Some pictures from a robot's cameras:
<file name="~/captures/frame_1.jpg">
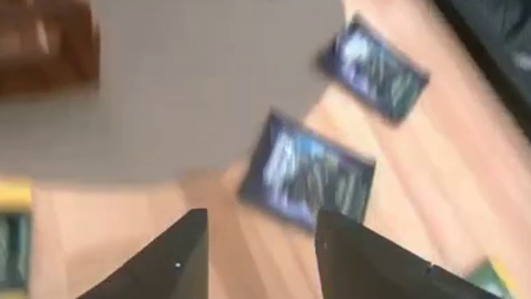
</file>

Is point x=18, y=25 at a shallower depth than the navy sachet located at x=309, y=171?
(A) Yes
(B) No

A

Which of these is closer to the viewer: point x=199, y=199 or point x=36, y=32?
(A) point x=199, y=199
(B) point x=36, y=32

B

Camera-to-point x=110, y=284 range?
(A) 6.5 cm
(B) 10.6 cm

A

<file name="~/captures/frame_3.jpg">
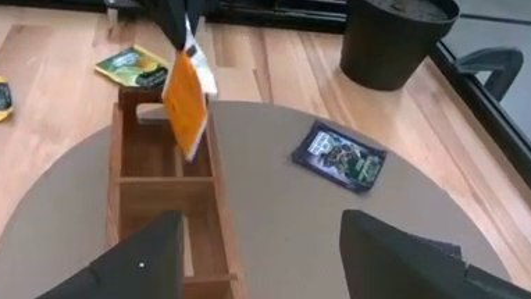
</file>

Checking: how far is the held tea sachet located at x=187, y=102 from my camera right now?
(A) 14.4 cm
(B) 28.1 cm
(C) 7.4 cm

B

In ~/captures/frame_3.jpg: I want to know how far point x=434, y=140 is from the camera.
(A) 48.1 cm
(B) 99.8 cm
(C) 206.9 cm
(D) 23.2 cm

A

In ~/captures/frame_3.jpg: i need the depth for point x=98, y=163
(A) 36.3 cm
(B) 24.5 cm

A

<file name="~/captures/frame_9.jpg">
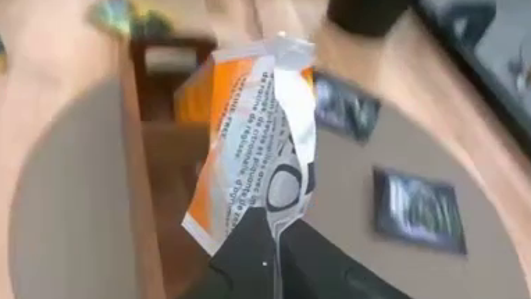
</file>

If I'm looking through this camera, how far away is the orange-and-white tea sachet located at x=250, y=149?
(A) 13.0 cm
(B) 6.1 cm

A

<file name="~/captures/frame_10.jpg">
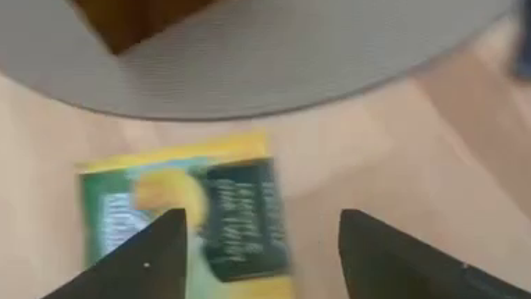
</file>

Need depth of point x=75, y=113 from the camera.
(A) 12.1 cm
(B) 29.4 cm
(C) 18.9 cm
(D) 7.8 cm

C

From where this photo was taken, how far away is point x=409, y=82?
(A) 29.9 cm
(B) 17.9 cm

B

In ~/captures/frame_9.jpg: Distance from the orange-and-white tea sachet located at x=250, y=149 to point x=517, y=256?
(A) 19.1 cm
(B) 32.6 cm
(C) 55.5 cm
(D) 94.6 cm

B

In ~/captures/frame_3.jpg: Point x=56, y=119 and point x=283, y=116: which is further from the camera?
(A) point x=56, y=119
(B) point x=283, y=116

B

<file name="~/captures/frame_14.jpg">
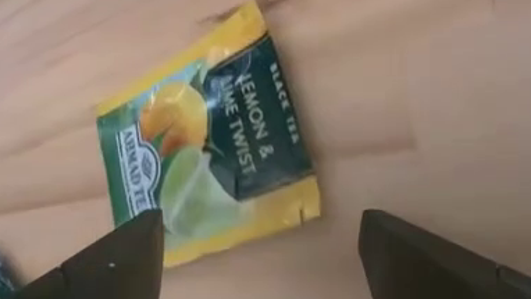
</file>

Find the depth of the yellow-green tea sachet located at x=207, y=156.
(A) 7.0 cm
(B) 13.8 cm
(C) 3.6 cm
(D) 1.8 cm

B

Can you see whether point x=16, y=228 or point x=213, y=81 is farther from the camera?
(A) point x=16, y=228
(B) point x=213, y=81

A

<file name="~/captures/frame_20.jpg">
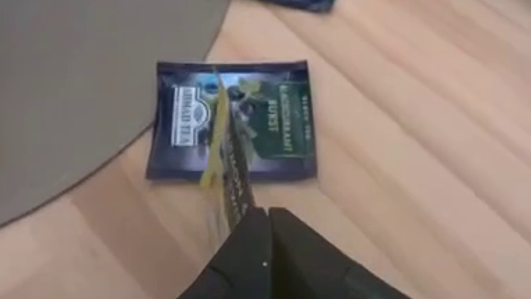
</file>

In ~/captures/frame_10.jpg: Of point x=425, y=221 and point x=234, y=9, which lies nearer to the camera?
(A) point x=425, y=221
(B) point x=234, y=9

A

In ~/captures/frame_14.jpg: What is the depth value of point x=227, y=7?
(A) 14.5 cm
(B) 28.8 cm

A

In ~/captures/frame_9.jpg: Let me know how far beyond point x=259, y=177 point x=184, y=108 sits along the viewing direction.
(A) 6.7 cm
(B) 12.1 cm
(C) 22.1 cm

C

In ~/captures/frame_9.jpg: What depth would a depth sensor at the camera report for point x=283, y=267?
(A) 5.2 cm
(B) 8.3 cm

B

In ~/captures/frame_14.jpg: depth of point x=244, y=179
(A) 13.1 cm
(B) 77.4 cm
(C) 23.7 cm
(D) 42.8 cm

A

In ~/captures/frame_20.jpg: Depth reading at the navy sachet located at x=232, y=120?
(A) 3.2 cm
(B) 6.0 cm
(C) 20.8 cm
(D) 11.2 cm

C

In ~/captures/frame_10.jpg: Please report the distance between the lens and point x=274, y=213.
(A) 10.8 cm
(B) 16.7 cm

B

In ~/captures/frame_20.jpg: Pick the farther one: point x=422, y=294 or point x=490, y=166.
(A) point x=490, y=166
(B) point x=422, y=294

A

